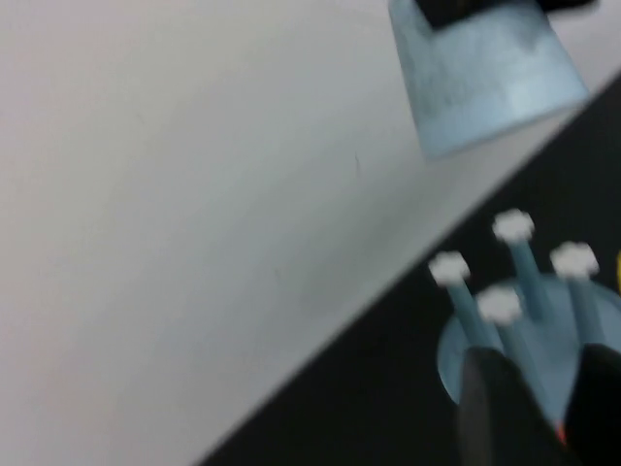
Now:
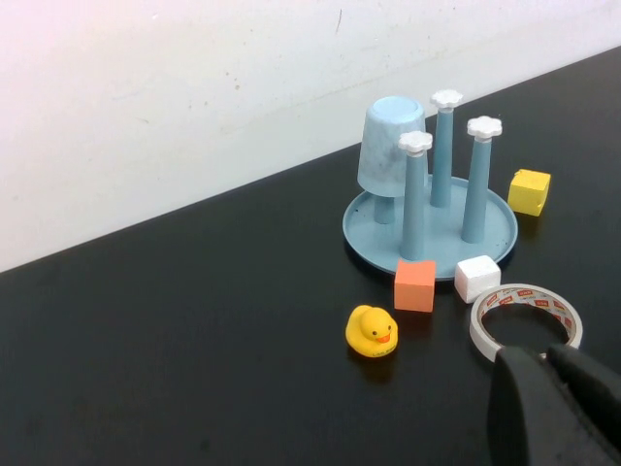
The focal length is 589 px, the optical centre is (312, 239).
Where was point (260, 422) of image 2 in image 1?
out of view
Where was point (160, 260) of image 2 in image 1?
out of view
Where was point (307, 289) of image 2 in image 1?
out of view
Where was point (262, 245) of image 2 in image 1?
[371, 451]
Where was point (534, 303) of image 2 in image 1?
out of view
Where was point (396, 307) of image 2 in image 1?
out of view
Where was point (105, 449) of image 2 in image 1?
out of view
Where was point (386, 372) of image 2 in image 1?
out of view
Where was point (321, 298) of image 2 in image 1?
out of view
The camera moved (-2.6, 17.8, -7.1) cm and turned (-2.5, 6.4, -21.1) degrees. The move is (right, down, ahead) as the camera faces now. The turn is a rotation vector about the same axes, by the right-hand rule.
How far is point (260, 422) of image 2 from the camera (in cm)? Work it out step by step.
In image 1: out of view, so can't triangulate
Depth ≈ 48.7 cm
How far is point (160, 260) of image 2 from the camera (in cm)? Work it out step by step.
In image 1: out of view, so can't triangulate
Depth ≈ 67.0 cm
